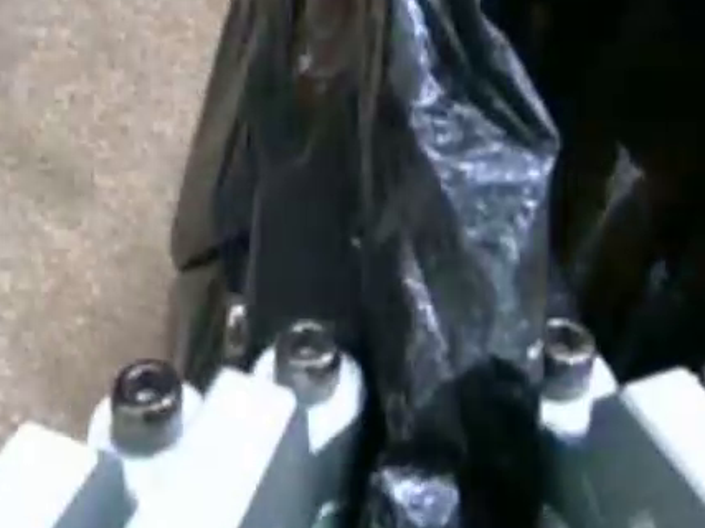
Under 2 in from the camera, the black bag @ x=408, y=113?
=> No
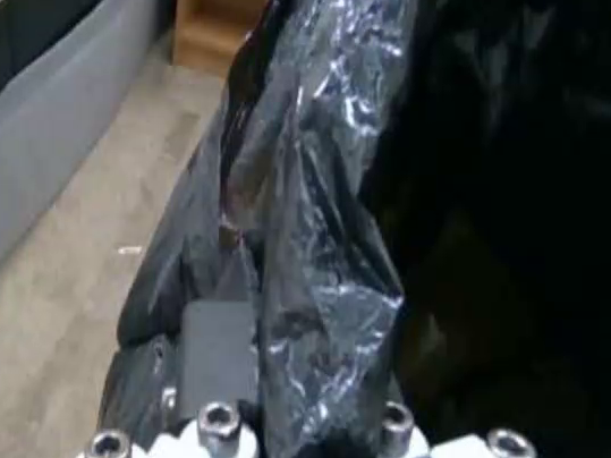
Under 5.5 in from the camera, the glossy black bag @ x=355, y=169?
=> Yes
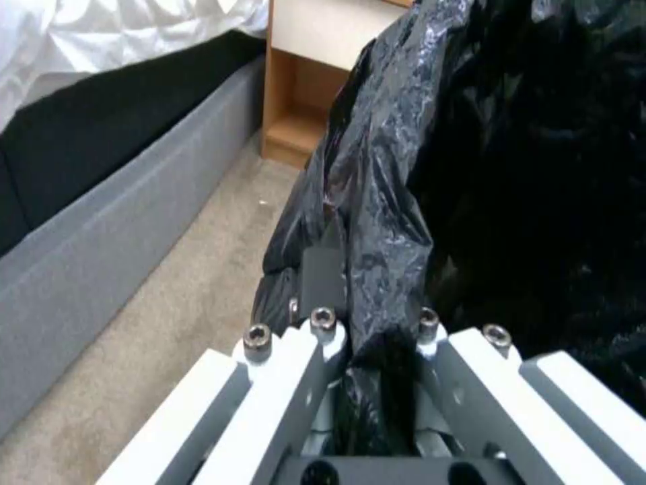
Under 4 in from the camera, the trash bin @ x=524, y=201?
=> No
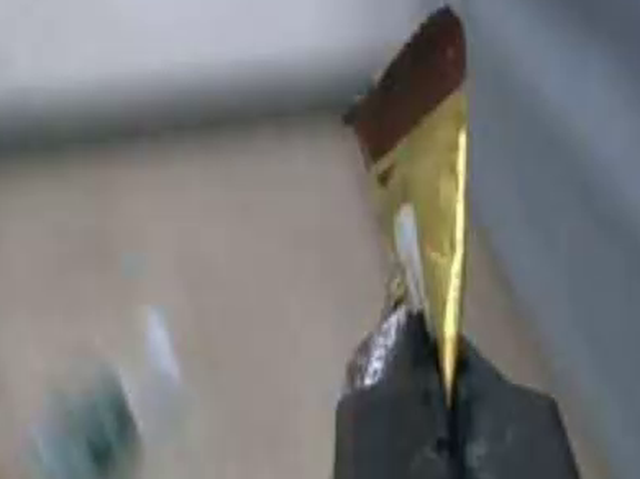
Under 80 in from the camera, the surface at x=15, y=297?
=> Yes
